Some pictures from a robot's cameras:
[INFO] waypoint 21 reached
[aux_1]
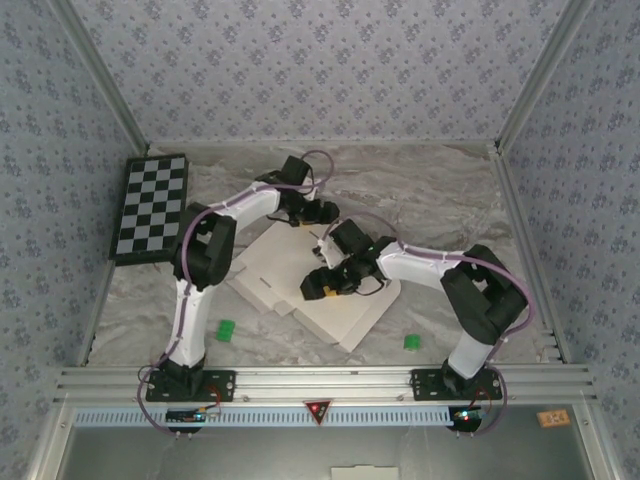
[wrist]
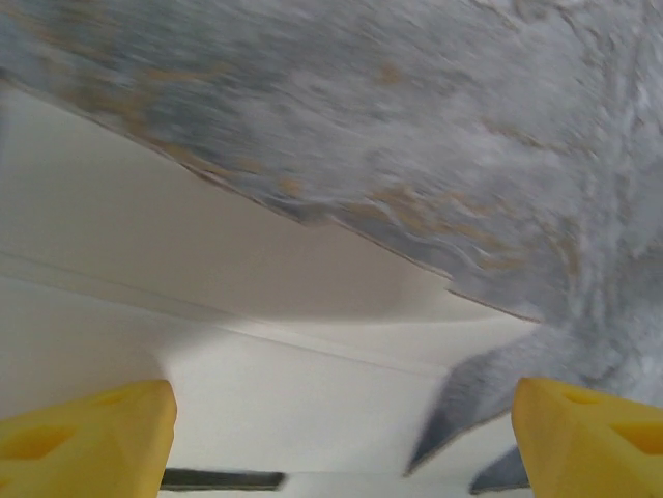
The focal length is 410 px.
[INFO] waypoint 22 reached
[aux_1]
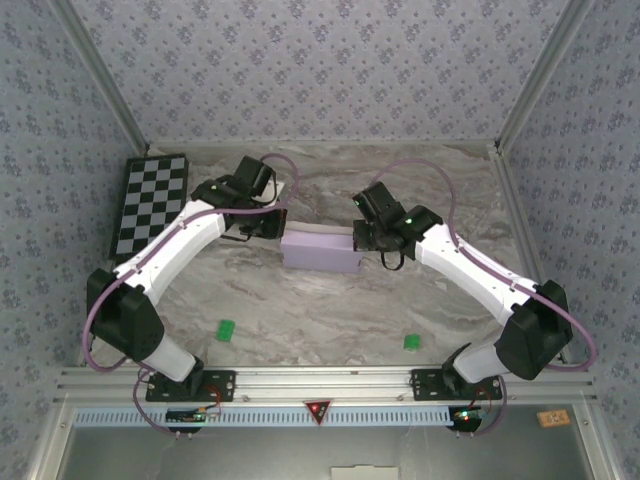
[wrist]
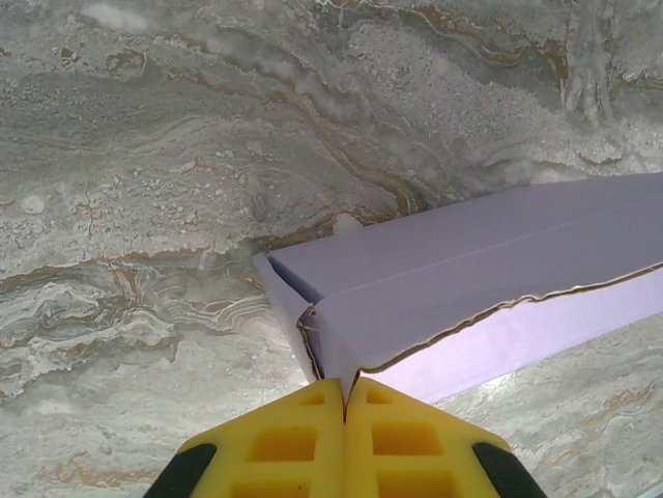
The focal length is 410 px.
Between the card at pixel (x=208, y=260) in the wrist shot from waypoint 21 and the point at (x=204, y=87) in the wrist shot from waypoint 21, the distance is 43 mm.
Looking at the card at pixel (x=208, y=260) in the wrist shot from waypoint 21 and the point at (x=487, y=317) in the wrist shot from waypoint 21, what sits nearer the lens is the card at pixel (x=208, y=260) in the wrist shot from waypoint 21.
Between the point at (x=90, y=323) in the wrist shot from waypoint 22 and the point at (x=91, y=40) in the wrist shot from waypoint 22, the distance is 159 mm.
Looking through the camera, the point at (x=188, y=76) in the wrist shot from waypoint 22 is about 237 mm away.
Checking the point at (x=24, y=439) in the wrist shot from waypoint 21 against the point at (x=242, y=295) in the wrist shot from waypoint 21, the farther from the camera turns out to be the point at (x=242, y=295) in the wrist shot from waypoint 21.
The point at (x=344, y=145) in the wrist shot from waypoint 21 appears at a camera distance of 122 mm.
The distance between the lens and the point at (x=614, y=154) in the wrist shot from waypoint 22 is 311 mm.
